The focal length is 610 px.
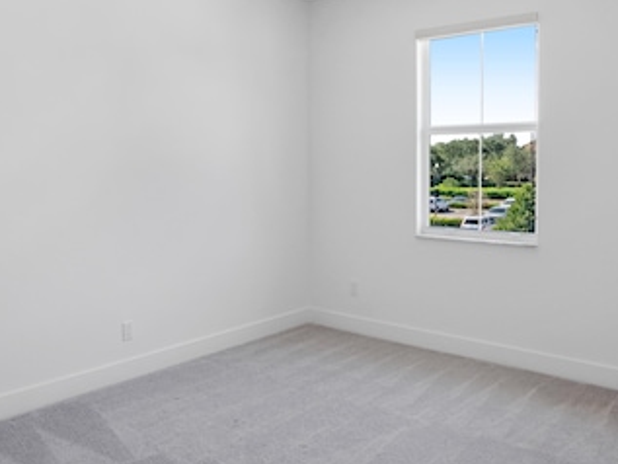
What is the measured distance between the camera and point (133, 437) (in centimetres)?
307

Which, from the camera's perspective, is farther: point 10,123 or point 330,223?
point 330,223

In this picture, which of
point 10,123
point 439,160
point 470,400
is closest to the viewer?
point 10,123

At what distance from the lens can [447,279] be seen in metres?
4.51

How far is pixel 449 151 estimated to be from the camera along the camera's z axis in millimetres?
4557

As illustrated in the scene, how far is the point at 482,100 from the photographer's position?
432 centimetres

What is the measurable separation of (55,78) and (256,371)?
2.22 m

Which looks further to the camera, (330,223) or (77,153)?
(330,223)

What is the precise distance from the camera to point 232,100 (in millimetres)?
4443

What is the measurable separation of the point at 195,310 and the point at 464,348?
6.24 ft

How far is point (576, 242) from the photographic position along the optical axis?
13.0ft

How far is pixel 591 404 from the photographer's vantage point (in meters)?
3.66

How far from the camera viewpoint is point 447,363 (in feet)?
14.2

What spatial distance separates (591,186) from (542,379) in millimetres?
1241

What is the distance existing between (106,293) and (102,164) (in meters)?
0.79

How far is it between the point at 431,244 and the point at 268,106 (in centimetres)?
164

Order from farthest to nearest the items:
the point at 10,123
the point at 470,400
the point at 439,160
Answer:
the point at 439,160 → the point at 470,400 → the point at 10,123

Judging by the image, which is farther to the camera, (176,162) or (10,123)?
(176,162)

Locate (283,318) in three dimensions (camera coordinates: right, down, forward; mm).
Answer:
(-224, 693, 5051)

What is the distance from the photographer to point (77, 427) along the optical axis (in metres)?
3.15

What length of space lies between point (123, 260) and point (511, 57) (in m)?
2.92

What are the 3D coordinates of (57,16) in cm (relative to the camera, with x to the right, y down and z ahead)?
(-144, -123, 327)

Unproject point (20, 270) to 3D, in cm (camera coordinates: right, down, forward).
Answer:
(-158, 21, 324)
